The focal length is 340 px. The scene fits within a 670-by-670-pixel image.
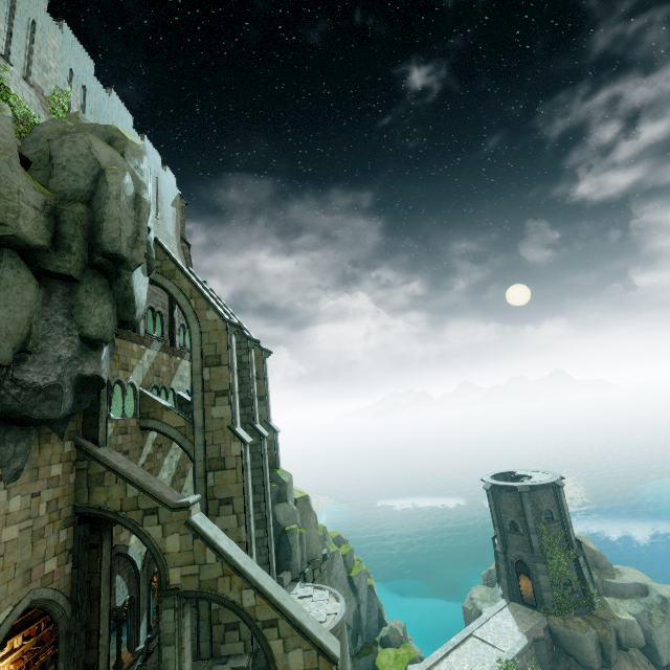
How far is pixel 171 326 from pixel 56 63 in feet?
47.8

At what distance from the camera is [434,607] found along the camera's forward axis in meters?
41.2

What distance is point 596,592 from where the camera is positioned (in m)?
28.1

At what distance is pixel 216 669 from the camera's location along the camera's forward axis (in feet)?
47.5

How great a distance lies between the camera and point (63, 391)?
11.1 meters

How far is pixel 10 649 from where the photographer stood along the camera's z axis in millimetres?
13539

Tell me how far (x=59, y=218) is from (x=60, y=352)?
14.5 ft

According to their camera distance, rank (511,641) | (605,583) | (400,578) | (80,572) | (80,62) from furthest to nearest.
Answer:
(400,578) > (605,583) > (511,641) > (80,62) > (80,572)

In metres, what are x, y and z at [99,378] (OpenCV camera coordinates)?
(-8.58, 1.59, 12.23)

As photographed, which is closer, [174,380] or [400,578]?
[174,380]

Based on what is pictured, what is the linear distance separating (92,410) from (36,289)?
5585mm

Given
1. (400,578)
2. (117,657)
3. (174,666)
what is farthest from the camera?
(400,578)

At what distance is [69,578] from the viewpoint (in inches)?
484

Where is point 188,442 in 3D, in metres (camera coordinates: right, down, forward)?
(-7.57, 5.57, 17.38)

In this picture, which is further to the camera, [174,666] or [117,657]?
[117,657]

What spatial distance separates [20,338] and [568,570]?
1568 inches

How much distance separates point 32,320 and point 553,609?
38977 mm

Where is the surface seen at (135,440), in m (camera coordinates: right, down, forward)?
(-10.22, 5.39, 17.17)

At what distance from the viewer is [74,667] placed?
1174 cm

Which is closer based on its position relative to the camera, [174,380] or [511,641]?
[174,380]

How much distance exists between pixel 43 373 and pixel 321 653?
43.6 feet

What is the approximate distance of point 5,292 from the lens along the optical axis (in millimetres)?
9789

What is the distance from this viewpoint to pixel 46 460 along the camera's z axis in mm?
11945
